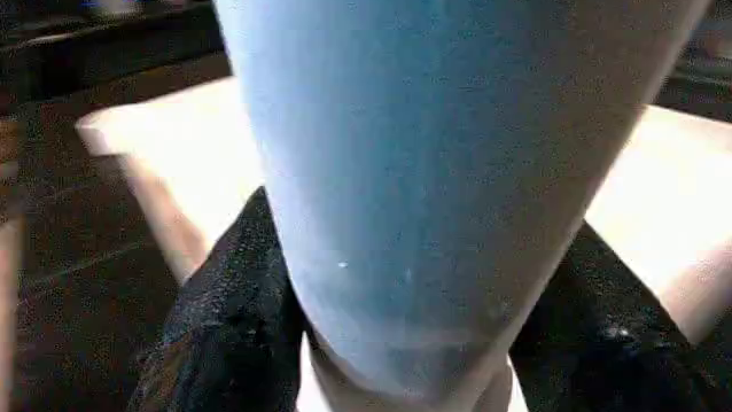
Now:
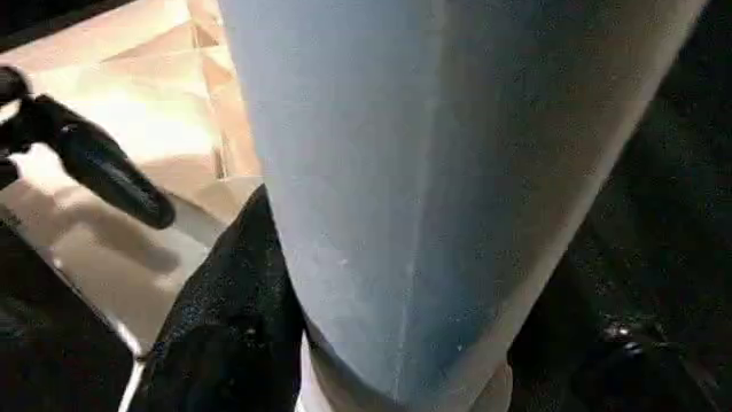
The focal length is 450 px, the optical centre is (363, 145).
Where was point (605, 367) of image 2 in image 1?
on the gripper
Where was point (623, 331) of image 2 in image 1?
on the gripper
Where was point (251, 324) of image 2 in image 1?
on the gripper
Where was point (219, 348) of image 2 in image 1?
on the gripper
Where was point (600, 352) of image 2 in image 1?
on the gripper
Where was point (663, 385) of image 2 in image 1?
on the gripper
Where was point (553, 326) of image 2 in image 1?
on the gripper
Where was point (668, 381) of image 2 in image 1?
on the gripper
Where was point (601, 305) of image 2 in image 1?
on the gripper
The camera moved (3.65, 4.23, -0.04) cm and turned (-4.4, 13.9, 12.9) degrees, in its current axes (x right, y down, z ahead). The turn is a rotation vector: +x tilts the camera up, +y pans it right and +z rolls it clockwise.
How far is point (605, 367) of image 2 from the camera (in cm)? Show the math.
Same point in image 1: it moves with the camera, so can't triangulate
Estimated depth ≈ 7.0 cm
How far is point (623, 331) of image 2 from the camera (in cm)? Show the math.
Same point in image 1: it moves with the camera, so can't triangulate
Estimated depth ≈ 7.0 cm
